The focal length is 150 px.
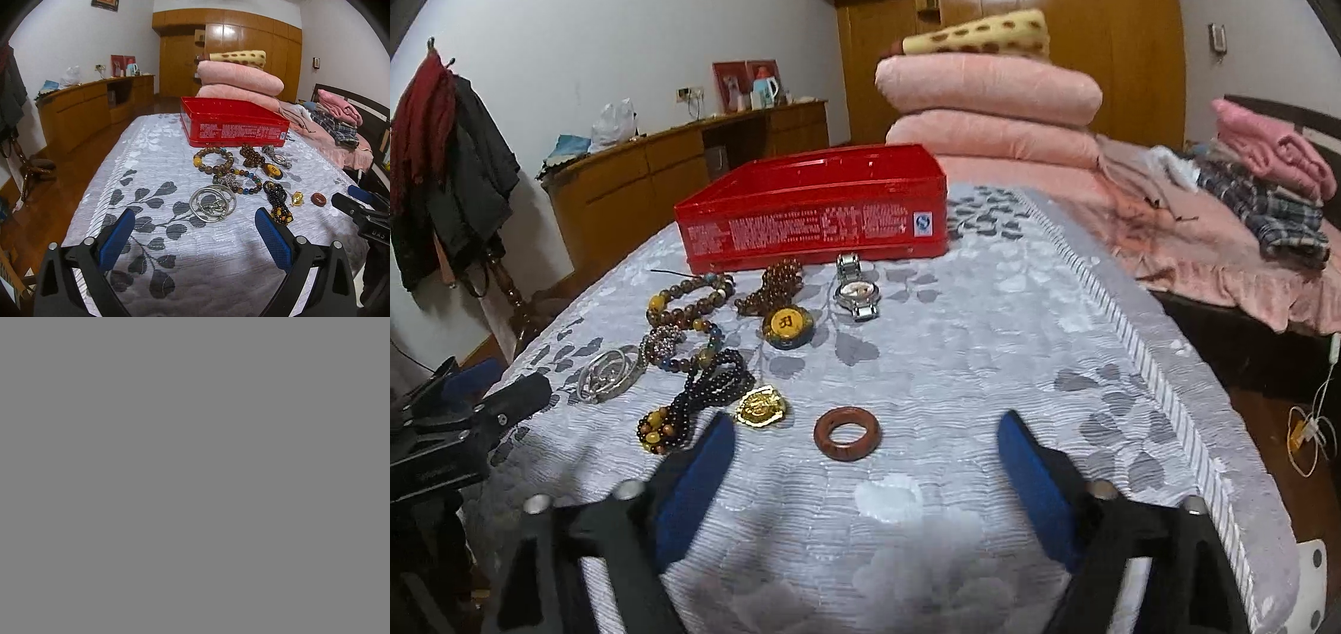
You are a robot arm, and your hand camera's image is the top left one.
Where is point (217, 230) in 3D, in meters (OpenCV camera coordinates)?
(0.023, 0.067, 0.144)

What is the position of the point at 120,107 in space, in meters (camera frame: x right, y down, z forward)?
(-1.015, -0.788, 1.726)

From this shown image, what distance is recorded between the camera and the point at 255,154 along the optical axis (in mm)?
264

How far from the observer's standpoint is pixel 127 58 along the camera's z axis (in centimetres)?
208.8

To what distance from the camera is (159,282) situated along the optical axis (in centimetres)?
9.3

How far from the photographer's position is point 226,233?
0.141 meters

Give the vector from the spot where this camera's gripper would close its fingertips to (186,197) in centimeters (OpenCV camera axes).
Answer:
(-1.0, 0.4, 5.2)

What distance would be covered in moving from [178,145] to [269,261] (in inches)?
9.94

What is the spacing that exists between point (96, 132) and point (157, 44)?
319.3 centimetres

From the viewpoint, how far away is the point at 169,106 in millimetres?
2713

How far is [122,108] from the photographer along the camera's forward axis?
175.9 cm

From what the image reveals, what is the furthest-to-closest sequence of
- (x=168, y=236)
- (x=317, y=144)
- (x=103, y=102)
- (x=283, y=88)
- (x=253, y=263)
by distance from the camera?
(x=103, y=102) → (x=283, y=88) → (x=317, y=144) → (x=168, y=236) → (x=253, y=263)

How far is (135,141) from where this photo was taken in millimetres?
306

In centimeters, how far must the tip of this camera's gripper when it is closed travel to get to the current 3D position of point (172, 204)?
5.0

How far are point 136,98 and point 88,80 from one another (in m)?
0.880

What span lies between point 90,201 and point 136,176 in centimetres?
7.7

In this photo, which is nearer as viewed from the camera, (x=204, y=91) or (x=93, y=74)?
(x=204, y=91)

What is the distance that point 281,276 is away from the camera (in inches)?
3.67

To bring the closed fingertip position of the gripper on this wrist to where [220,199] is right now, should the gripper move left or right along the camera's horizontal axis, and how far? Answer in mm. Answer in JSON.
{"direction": "right", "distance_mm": 32}

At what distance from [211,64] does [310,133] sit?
83.7cm

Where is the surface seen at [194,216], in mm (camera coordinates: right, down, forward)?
(-1, 55, 158)

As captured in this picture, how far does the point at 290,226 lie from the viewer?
14.4 cm

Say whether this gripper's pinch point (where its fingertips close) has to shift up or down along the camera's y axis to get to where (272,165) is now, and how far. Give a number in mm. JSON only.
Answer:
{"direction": "up", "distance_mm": 36}

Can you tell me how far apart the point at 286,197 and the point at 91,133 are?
5.840ft

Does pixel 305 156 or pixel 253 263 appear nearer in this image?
pixel 253 263

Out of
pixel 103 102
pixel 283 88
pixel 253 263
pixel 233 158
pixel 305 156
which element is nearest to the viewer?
pixel 253 263

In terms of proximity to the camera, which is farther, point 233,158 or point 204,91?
point 204,91
